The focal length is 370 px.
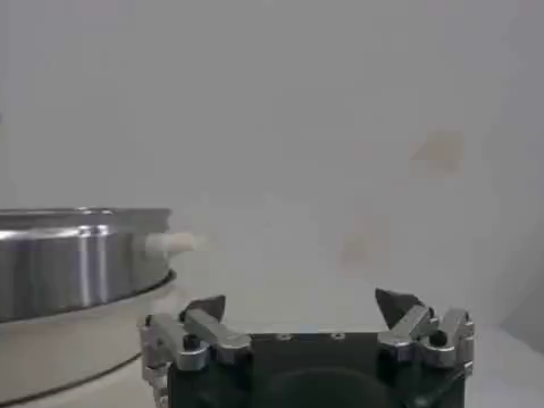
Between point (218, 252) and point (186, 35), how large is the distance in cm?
37.8

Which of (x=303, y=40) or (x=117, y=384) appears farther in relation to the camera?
(x=303, y=40)

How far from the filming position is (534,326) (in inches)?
25.08

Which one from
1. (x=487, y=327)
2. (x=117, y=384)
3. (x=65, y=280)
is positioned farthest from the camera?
(x=487, y=327)

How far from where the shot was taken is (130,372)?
31.4cm

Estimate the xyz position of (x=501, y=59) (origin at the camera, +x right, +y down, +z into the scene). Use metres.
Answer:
(0.405, -0.254, 0.638)

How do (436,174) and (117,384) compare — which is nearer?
(117,384)

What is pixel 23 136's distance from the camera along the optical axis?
650mm

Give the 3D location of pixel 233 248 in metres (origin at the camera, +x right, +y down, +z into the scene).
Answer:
(-0.068, 0.079, 0.663)

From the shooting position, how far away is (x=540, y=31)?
634mm

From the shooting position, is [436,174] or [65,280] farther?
[436,174]

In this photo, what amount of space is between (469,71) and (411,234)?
0.305m

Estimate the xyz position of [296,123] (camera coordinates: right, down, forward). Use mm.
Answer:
(44, -141, 651)

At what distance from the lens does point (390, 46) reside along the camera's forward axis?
644mm

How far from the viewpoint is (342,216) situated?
0.656 m

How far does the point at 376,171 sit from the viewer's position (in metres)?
0.651

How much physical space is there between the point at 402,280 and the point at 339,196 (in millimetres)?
189

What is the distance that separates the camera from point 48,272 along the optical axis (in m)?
0.262

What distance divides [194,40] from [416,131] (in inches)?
16.35

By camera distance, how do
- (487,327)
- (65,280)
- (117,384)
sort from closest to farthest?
(65,280)
(117,384)
(487,327)

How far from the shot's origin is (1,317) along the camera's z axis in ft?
0.810

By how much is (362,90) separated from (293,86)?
12.2 centimetres

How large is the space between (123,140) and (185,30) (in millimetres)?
217
